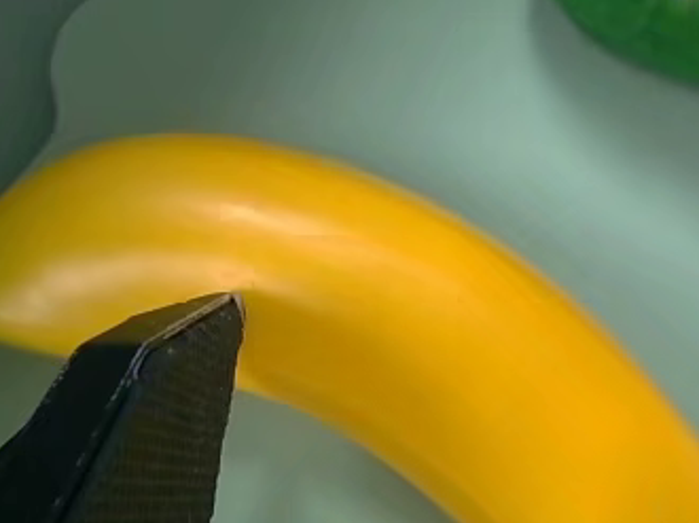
[request] the depth at the spot at <34, 183>?
[reply] 11.9 cm
[request] What distance is the spot at <691, 79> from the camera at?
[reply] 12.9 cm
[request] How far away does the spot at <611, 238> sit from the point where this was shot?
[reply] 14.0 cm
[request] Need depth of the spot at <515, 358> from the camera.
[reply] 10.7 cm
[request] I want the one farther from the camera, the spot at <513, 77> or the spot at <172, 380>.
[reply] The spot at <513, 77>
